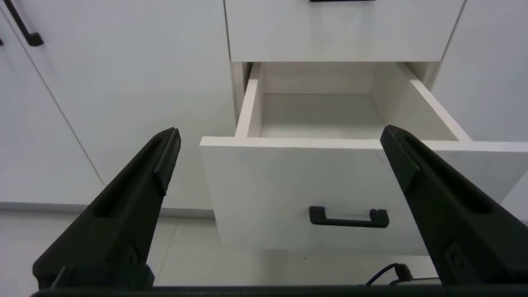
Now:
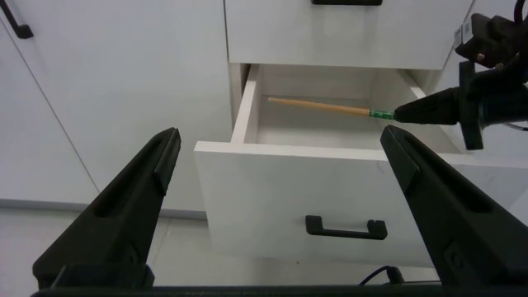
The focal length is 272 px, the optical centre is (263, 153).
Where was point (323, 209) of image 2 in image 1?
[326, 200]
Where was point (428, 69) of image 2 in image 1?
[427, 61]
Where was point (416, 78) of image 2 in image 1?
[415, 71]
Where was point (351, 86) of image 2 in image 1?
[353, 81]
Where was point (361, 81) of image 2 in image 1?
[362, 76]
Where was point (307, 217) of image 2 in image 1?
[310, 208]
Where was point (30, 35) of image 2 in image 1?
[41, 42]
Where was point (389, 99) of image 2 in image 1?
[390, 93]
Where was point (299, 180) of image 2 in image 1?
[301, 171]
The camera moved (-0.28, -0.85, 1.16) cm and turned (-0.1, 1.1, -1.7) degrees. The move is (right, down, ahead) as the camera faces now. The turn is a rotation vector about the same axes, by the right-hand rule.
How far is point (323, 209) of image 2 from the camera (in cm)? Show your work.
Same point in image 1: (326, 200)
Lens distortion: small
With the camera's turn undone = (326, 200) rotated by (0.1, -1.1, 1.7) degrees = (319, 201)
Parallax in y = 201 - 209 = -8 px, too small to triangulate
Estimated depth: about 32.9 cm
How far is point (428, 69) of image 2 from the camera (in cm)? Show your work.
Same point in image 1: (427, 61)
Lens distortion: small
With the camera's turn undone = (427, 61) rotated by (0.1, -1.1, 1.7) degrees = (423, 66)
Parallax in x = 423 - 428 = -5 px, too small to triangulate
Estimated depth: about 47.9 cm
